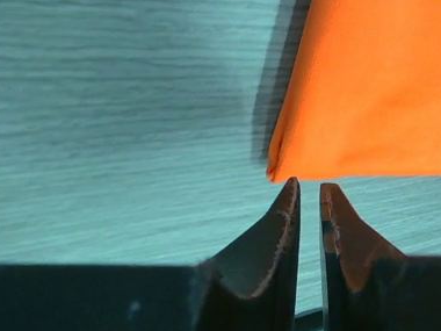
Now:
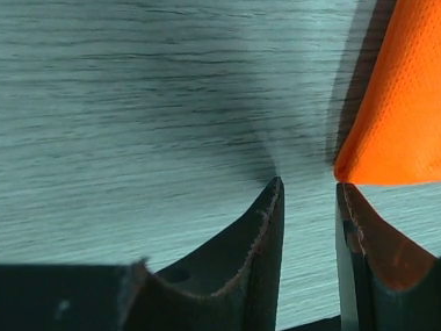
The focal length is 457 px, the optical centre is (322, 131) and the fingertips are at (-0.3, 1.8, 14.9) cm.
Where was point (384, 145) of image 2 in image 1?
[304, 142]
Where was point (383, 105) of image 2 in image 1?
[300, 106]
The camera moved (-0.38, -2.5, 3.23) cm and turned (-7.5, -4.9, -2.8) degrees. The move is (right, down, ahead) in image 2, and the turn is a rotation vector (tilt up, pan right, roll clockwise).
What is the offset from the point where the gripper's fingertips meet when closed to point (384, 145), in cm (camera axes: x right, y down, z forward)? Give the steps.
Same point in image 1: (304, 142)
Lens distortion: small
Without the rotation = (304, 142) rotated by (7.5, 4.9, 2.8) degrees = (344, 82)
Shift in y = 82 - 145 = -63 px
Pixels from centre = 82 - 131 = -49 px
Depth = (focal length × move down - pixels from centre × move ahead) / shift = (457 × (-2.5) - (-49) × 3.23) / (-63) = (-1142.5 - (-158.27)) / (-63) = -984.23 / (-63) = 15.6 cm
Right of the camera = (x - centre x) × depth / focal length = (384 - 322) × 15.6 / 457 = 2.1 cm
Down from the camera = (y - centre y) × depth / focal length = (145 - 131) × 15.6 / 457 = 0.5 cm
Offset = (right, down, depth) - fingertips = (2.1, 0.5, 15.6) - (-0.3, 1.8, 14.9) = (2.4, -1.3, 0.7) cm
If I closed now, would that point be between the fingertips? maybe
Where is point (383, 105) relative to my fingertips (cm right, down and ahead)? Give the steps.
Same point in image 1: (300, 106)
Lens distortion: small
Without the rotation = (300, 106) rotated by (7.5, 4.9, 2.8) degrees = (342, 45)
Shift in y = 45 - 105 = -60 px
Pixels from centre = 45 - 131 = -86 px
Depth = (focal length × move down - pixels from centre × move ahead) / shift = (457 × (-2.5) - (-86) × 3.23) / (-60) = (-1142.5 - (-277.78)) / (-60) = -864.72 / (-60) = 14.4 cm
Right of the camera = (x - centre x) × depth / focal length = (383 - 322) × 14.4 / 457 = 1.9 cm
Down from the camera = (y - centre y) × depth / focal length = (105 - 131) × 14.4 / 457 = -0.8 cm
Offset = (right, down, depth) - fingertips = (1.9, -0.8, 14.4) - (-0.3, 1.8, 14.9) = (2.2, -2.6, -0.5) cm
If I closed now, would that point be between the fingertips? no
